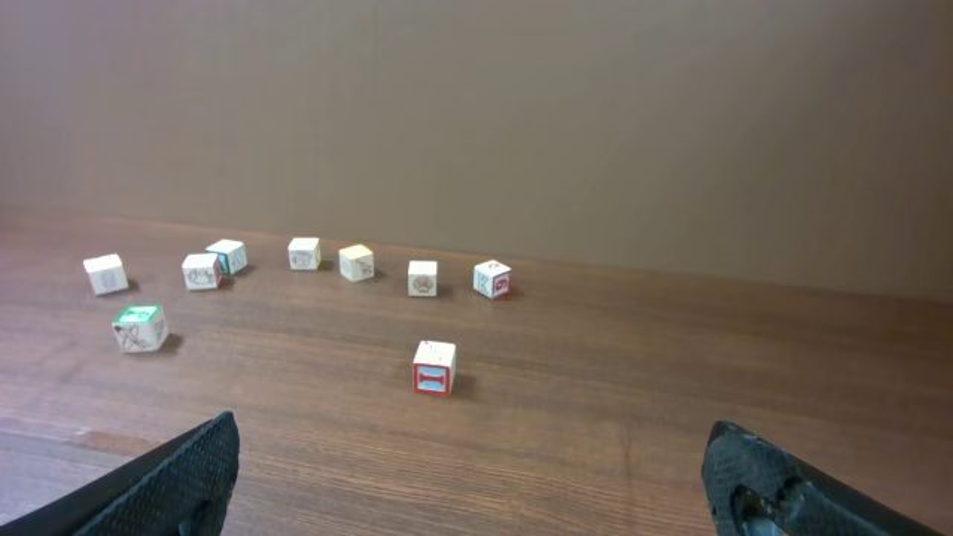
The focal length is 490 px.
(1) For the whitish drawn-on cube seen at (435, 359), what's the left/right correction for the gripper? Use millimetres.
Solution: left 30 millimetres
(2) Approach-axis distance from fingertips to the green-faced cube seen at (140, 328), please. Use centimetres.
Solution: 27.6 centimetres
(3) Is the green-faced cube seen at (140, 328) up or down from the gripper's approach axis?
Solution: down
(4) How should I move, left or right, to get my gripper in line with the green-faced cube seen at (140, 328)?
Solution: left
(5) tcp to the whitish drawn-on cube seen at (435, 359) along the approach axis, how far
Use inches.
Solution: 9.5 inches
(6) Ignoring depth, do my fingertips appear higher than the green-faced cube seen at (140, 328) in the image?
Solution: no
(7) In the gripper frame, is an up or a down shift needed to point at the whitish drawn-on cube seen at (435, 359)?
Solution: down
